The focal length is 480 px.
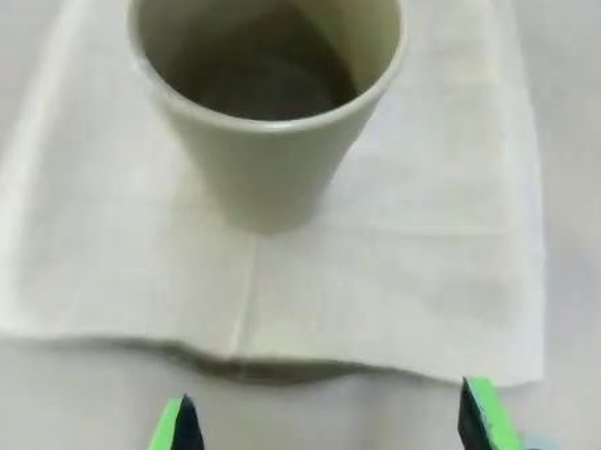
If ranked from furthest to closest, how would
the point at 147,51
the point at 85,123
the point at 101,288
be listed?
the point at 85,123, the point at 101,288, the point at 147,51

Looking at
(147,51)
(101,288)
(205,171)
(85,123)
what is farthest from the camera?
(85,123)

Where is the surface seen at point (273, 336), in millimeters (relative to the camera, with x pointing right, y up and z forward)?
(-14, -60, 255)

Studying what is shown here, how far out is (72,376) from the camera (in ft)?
0.830

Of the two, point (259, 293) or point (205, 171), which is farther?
point (259, 293)

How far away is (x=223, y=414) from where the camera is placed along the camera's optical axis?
0.841 feet

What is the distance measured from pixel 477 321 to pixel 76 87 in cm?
28.6

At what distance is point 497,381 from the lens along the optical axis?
10.73 inches

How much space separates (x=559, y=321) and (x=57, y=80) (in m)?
0.368

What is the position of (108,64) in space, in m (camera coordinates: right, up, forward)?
(-0.127, 0.107, 0.294)

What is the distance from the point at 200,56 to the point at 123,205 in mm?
113

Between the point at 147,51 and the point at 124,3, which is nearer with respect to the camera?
the point at 147,51

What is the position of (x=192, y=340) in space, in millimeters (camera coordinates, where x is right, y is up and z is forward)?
(-57, -61, 248)

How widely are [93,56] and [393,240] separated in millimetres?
228

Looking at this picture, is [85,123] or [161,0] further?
[85,123]

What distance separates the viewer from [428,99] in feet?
1.012

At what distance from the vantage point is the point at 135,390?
25.5 cm

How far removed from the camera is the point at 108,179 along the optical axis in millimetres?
274

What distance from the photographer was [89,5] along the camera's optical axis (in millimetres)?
300

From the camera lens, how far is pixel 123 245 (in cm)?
26.3

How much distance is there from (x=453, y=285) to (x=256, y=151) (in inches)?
6.91

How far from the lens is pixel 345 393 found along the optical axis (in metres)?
0.265

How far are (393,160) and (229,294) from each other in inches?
5.08
